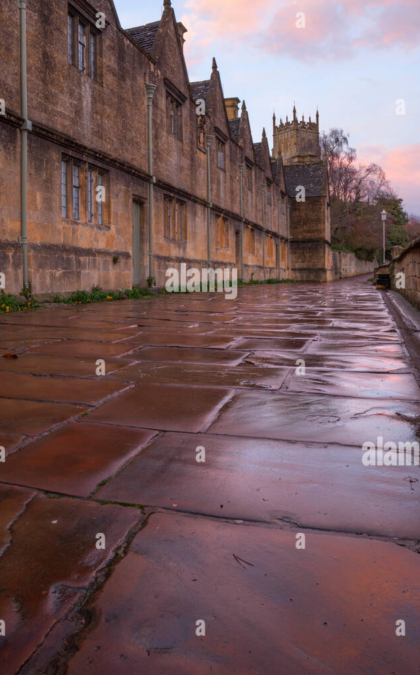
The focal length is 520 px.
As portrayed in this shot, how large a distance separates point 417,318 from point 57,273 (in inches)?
271

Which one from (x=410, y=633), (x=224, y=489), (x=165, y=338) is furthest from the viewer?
(x=165, y=338)

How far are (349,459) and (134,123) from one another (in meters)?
13.8

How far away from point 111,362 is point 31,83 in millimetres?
7976

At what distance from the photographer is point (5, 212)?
8.94 metres

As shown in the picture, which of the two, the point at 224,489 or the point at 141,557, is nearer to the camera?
the point at 141,557

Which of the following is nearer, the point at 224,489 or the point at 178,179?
the point at 224,489

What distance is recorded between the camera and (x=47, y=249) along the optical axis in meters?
10.1

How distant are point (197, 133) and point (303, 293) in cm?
796

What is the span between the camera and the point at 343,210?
2329 inches

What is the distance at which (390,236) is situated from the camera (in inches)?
2472

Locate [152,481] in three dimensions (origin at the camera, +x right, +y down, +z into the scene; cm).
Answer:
(-20, 49, 177)

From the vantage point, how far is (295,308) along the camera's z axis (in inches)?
367

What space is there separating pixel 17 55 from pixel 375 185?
193 ft

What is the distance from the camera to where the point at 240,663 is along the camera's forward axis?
101 centimetres

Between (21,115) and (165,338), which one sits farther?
(21,115)

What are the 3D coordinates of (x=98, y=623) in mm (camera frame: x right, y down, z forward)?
(-234, 596, 1105)

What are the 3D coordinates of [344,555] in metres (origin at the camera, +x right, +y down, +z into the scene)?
(0.34, 0.56, 1.36)

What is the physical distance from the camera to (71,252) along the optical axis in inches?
430

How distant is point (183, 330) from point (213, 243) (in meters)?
15.9

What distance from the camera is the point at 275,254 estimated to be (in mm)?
34533

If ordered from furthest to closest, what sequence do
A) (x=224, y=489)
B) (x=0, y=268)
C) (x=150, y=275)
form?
(x=150, y=275)
(x=0, y=268)
(x=224, y=489)

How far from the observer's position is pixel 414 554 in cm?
137
